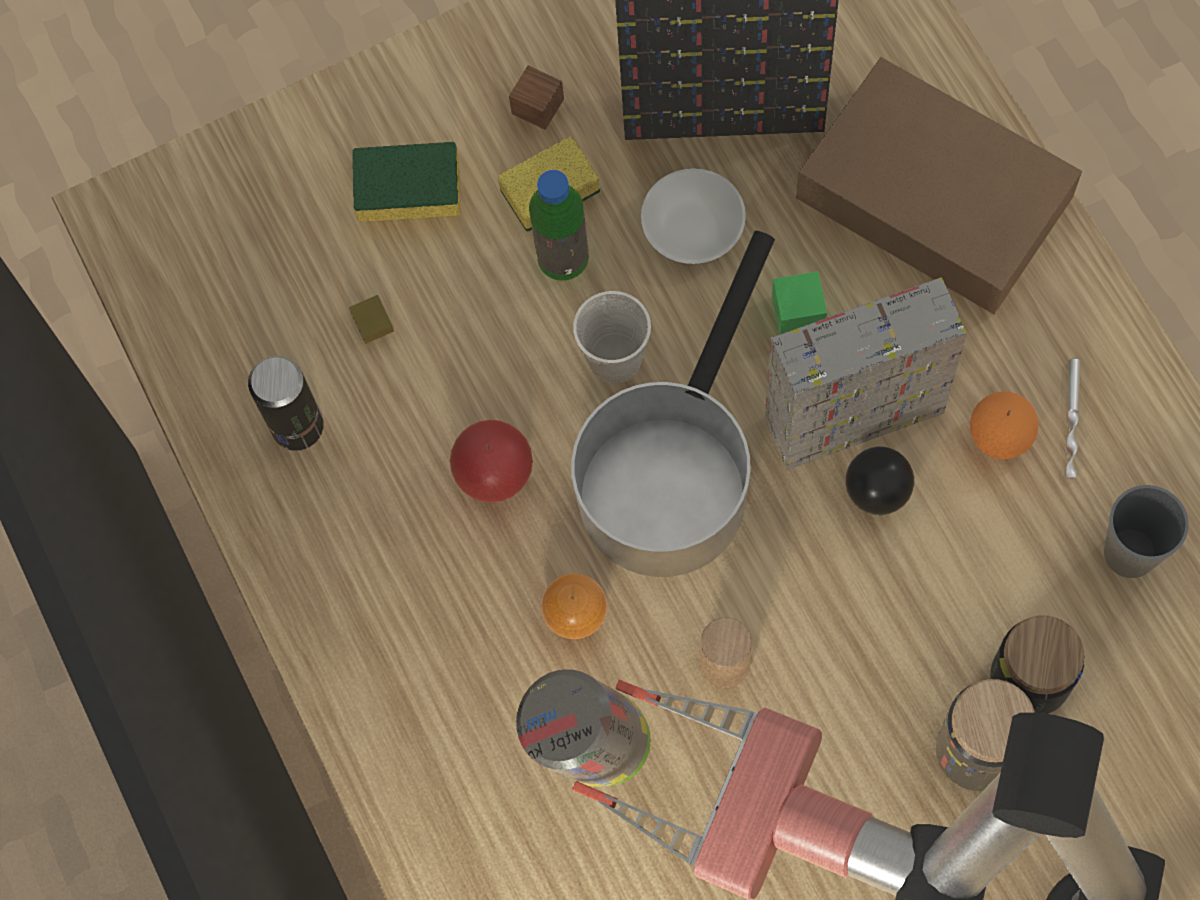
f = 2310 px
The sponge near 529,170 appears at a camera distance of 2.37 metres.
The depth of the bowl near 693,216 is 2.38 metres.
Of the box near 863,372 and pixel 1016,87, the one nearer the lens is the box near 863,372.
Looking at pixel 171,570 and the pot near 669,458, the one further back is pixel 171,570.
The sponge near 529,170 and the box near 863,372 sit about 0.47 metres from each other.
Measured from the camera, the farther of pixel 56,559 and pixel 660,586 is pixel 660,586.
Between pixel 1070,159 and pixel 176,607, the one that lies farther from the camera is pixel 1070,159.
The distance separating the pot near 669,458 and the bowl near 693,216 is roughly 0.26 metres.
